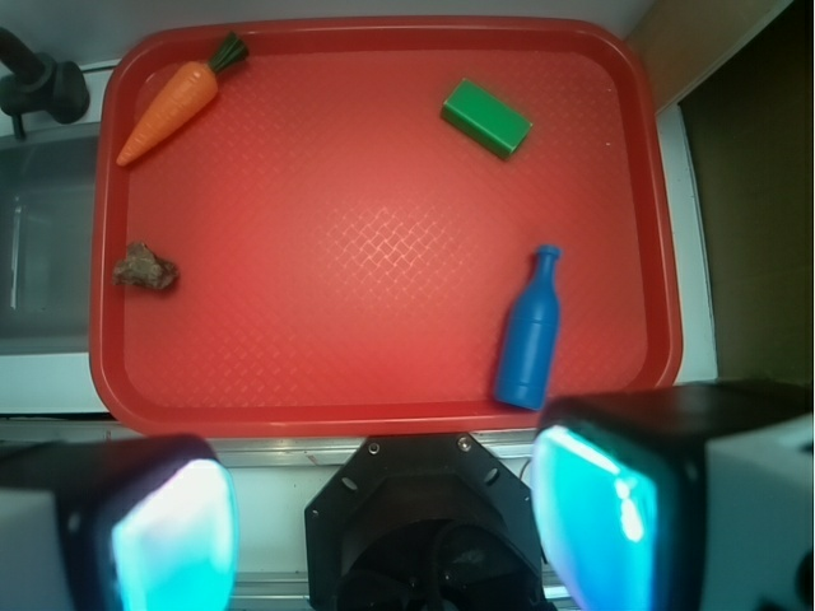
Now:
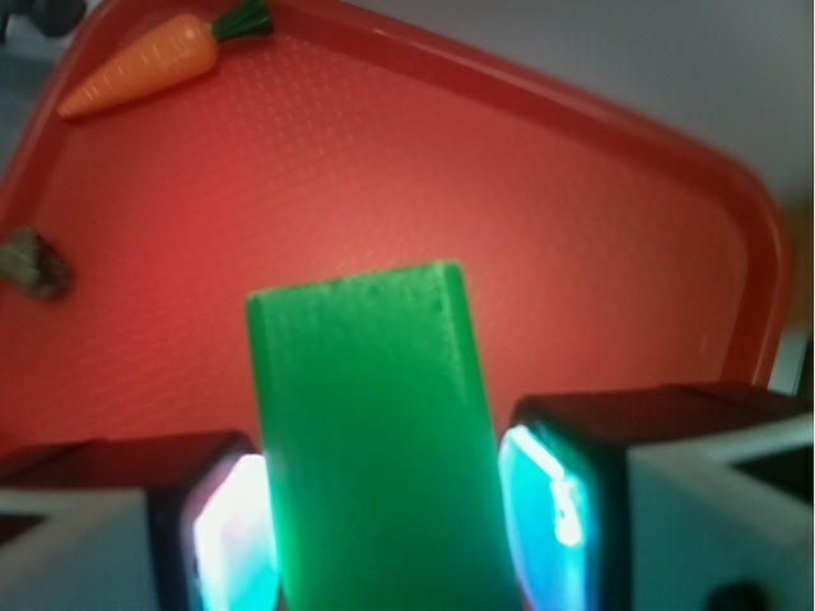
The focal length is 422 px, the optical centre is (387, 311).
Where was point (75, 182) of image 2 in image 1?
[152, 206]
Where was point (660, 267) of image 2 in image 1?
[559, 107]
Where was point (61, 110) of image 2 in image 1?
[119, 159]
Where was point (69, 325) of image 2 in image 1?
[190, 301]
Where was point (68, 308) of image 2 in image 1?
[185, 290]
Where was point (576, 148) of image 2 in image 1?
[474, 55]
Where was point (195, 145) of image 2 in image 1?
[227, 149]
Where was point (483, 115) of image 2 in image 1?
[407, 57]
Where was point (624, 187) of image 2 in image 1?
[515, 67]
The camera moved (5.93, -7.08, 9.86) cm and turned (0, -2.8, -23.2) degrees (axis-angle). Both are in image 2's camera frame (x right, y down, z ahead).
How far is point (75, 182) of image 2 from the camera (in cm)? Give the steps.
Same point in image 1: (152, 206)
Lens distortion: too large to triangulate
Estimated depth ≈ 23.1 cm
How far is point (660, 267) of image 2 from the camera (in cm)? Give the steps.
Same point in image 1: (559, 107)
Lens distortion: too large to triangulate
Estimated depth ≈ 22.8 cm
